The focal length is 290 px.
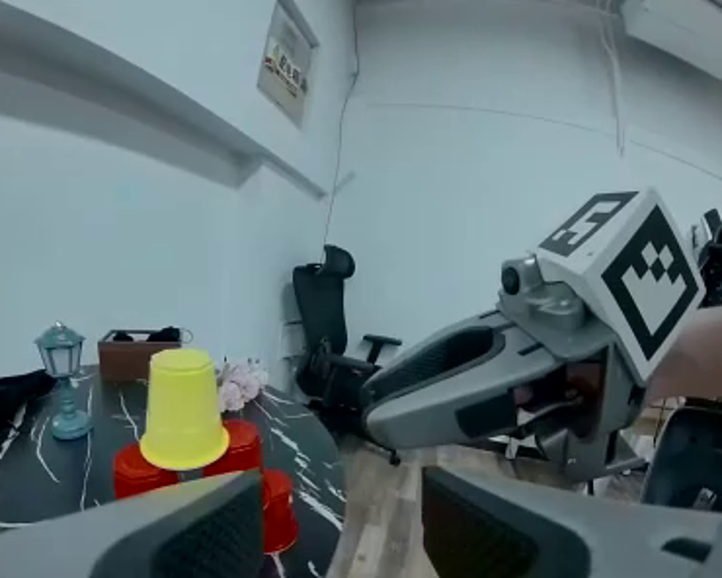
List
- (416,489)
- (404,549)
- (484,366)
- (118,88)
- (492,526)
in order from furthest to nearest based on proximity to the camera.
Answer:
(416,489) → (404,549) → (118,88) → (484,366) → (492,526)

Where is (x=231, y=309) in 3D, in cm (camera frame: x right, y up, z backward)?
(-58.3, -8.4, -124.7)

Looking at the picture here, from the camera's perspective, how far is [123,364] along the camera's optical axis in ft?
1.825

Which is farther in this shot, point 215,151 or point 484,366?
point 215,151

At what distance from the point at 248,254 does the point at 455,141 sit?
54.22 inches

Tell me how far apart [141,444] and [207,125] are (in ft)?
3.472

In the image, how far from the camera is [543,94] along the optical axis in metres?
1.569

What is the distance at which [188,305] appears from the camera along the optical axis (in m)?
1.021

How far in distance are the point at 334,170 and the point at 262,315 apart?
1.024 metres

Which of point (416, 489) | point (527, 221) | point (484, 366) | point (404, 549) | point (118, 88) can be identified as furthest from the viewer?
point (527, 221)

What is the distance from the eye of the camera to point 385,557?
856 mm

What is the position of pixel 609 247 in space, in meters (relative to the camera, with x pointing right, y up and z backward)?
(0.103, 0.020, -0.104)

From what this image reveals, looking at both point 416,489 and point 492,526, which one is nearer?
point 492,526

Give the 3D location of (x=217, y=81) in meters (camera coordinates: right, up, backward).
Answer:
(-0.438, 0.676, -0.789)

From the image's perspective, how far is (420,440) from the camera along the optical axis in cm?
13.7

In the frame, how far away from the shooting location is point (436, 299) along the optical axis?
1745 mm

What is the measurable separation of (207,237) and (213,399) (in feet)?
3.454

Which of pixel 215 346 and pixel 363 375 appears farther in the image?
pixel 363 375

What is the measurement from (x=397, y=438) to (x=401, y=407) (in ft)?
0.054

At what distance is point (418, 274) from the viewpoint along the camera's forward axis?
1763 mm

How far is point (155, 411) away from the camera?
176 mm

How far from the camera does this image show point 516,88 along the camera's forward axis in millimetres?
1606

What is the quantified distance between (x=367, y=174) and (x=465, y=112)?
72.6 centimetres
